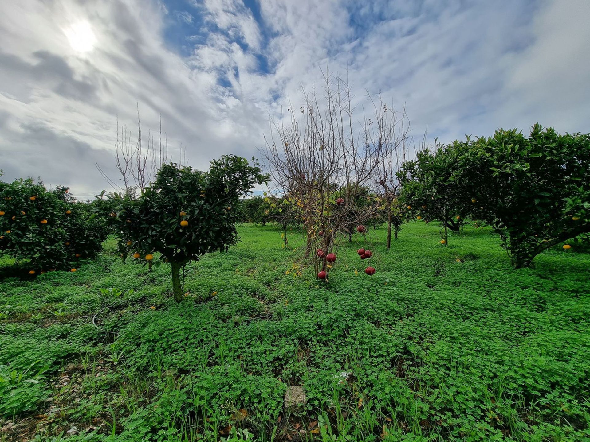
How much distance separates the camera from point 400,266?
223 inches

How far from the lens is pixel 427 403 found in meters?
1.85

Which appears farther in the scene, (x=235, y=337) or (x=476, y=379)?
(x=235, y=337)

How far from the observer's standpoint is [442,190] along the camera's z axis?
17.7ft

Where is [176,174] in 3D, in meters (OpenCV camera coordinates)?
(-1.93, -0.77, 3.71)

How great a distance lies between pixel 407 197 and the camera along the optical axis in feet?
19.9

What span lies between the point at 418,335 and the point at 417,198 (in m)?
3.85

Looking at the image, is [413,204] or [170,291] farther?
[413,204]

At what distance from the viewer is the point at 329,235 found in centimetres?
417

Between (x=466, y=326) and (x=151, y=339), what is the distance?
3899 millimetres

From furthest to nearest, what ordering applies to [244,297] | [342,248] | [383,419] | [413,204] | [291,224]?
[291,224], [342,248], [413,204], [244,297], [383,419]

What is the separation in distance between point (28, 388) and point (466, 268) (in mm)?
6961

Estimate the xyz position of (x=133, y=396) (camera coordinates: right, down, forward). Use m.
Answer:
(-1.44, 1.56, 2.02)

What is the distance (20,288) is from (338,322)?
6.26 m

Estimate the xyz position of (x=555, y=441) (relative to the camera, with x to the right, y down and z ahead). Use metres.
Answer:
(1.74, 1.48, 1.52)

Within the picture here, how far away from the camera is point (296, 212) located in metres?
5.26

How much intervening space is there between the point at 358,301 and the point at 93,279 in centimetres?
620

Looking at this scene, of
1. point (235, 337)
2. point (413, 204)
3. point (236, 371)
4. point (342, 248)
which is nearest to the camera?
point (236, 371)

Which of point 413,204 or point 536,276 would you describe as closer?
point 536,276

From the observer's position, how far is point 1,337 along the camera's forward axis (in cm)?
275

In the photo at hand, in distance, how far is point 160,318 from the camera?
126 inches

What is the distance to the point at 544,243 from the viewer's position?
441cm

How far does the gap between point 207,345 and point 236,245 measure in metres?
6.94
